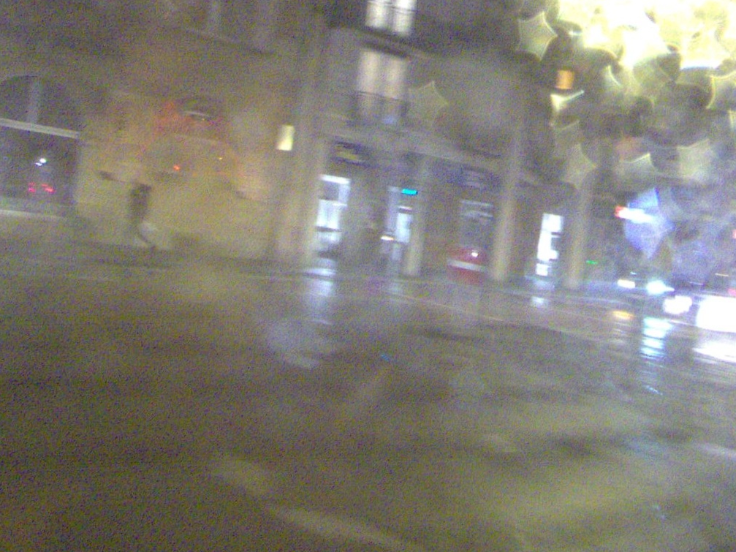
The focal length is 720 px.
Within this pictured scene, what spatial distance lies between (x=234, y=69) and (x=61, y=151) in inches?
190

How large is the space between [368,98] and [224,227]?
19.4ft

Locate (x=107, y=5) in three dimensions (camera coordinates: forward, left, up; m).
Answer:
(18.87, 6.44, 6.56)

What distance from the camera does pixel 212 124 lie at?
20634 millimetres

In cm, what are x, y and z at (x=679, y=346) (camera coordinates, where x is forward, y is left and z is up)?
(1271, -573, -126)

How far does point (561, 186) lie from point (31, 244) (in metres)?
21.3

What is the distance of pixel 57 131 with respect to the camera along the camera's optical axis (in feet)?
62.3

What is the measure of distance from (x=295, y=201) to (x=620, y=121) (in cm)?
1885

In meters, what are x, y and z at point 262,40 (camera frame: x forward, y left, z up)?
(20.71, 2.92, 6.43)

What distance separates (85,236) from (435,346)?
508 inches

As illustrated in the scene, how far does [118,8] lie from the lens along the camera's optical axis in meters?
18.9

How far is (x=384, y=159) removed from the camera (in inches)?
922

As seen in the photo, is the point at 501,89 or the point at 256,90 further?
the point at 501,89

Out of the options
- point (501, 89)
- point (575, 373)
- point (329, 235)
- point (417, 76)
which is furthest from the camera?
point (329, 235)

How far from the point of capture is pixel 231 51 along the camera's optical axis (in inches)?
798

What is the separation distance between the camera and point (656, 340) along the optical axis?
43.0ft

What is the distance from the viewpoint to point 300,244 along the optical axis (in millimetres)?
21957

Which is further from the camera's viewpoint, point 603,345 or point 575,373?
point 603,345

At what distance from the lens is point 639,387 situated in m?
8.39

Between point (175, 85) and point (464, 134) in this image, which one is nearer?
point (175, 85)

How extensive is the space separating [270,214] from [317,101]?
11.7 ft

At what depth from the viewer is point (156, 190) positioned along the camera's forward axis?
61.0 ft

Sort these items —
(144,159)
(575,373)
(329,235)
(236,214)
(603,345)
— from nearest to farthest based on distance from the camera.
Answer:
1. (575,373)
2. (603,345)
3. (144,159)
4. (236,214)
5. (329,235)
